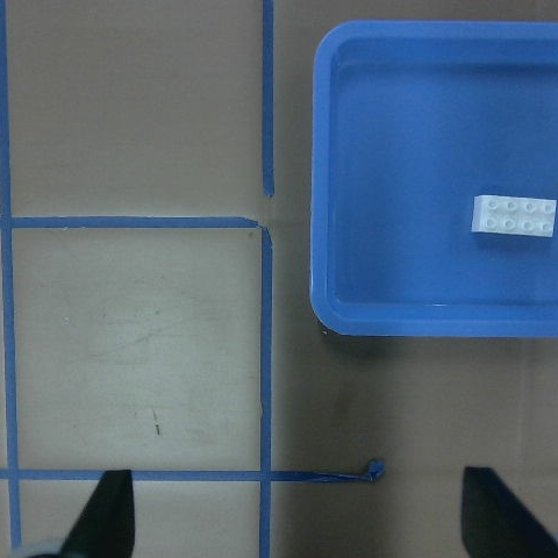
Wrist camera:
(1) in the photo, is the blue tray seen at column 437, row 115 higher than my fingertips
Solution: yes
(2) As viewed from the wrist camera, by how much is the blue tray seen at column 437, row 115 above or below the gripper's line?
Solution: 17.1 cm up
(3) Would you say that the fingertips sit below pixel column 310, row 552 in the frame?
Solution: no
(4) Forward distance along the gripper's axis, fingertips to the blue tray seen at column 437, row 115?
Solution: 34.2 cm
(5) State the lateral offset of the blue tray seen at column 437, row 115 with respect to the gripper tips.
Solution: 14.8 cm to the right
